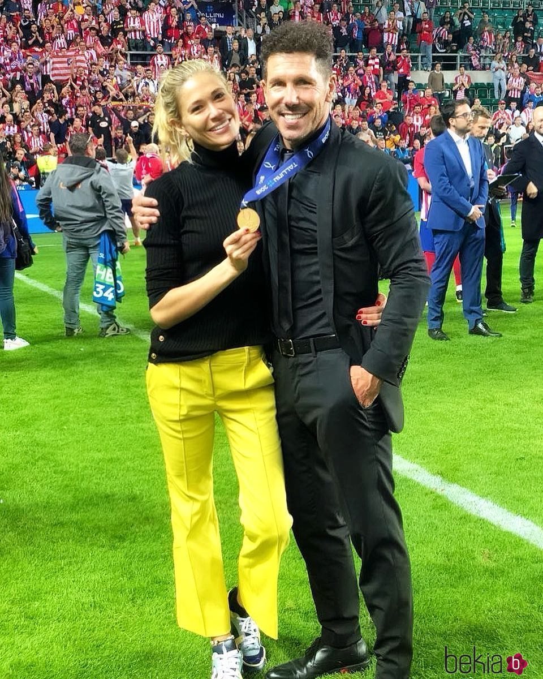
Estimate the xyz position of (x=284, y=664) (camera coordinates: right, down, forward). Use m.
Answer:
(0.04, 1.08, 2.80)

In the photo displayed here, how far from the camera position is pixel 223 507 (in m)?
4.14

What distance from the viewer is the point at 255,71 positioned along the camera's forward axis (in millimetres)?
24641

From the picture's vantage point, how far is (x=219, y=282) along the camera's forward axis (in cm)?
235

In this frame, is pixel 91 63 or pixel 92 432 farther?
pixel 91 63

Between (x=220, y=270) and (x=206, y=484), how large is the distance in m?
0.73

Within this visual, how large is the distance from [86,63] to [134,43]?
9.43ft

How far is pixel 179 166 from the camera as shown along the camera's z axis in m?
2.54

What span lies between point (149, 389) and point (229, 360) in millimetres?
312

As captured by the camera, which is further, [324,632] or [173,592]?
[173,592]

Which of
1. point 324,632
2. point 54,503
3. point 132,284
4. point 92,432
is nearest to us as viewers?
point 324,632

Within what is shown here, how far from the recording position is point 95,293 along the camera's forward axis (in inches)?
309

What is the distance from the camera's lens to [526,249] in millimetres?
9070

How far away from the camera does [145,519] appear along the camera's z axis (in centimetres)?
401

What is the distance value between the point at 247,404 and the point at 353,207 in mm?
690

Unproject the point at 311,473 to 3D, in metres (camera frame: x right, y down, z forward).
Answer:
(0.12, 0.41, 2.59)

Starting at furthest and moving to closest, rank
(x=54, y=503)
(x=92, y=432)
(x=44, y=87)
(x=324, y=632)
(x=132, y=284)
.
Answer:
(x=44, y=87), (x=132, y=284), (x=92, y=432), (x=54, y=503), (x=324, y=632)

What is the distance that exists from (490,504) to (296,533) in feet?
5.44

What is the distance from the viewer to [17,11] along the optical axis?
22.6 m

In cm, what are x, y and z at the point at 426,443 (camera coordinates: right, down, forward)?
(90, 61, 493)

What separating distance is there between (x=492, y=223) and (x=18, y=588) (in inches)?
251

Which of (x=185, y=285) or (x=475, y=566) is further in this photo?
(x=475, y=566)

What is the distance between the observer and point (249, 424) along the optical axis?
2562mm
